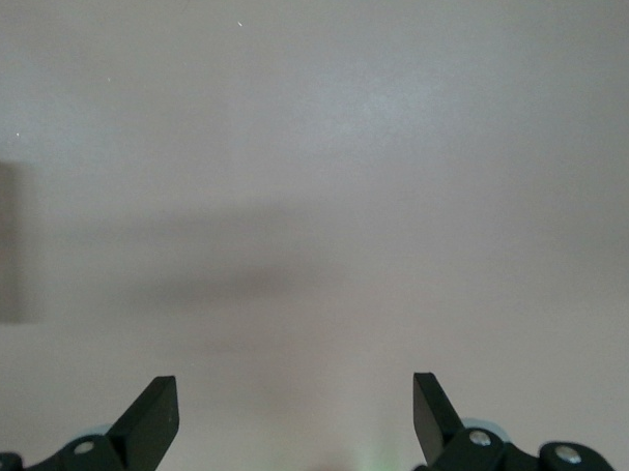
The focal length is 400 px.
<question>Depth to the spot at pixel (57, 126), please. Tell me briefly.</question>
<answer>The spot at pixel (57, 126) sits 575 mm from the camera.</answer>
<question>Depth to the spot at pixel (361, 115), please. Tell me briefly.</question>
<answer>The spot at pixel (361, 115) sits 570 mm from the camera.</answer>
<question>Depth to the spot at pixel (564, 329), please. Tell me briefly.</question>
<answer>The spot at pixel (564, 329) sits 634 mm from the camera.</answer>
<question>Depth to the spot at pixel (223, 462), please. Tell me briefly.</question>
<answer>The spot at pixel (223, 462) sits 687 mm from the camera.</answer>
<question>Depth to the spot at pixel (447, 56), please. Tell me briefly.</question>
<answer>The spot at pixel (447, 56) sits 553 mm from the camera.</answer>
